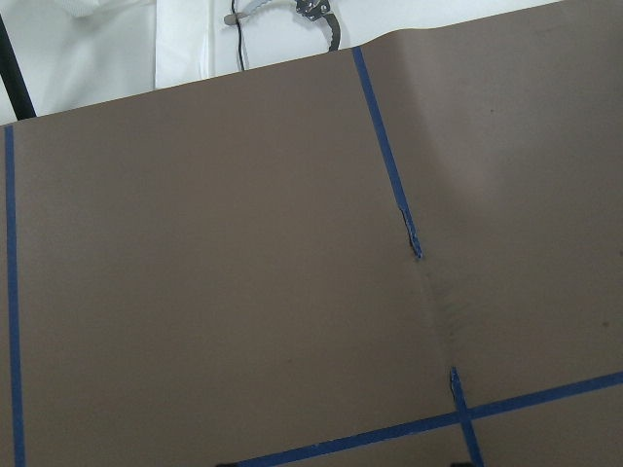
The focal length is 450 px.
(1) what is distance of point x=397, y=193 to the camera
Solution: Roughly 464 mm.
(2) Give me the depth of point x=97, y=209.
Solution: Roughly 477 mm.
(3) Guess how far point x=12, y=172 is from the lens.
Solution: Roughly 494 mm.
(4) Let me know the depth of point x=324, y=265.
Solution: Roughly 448 mm.
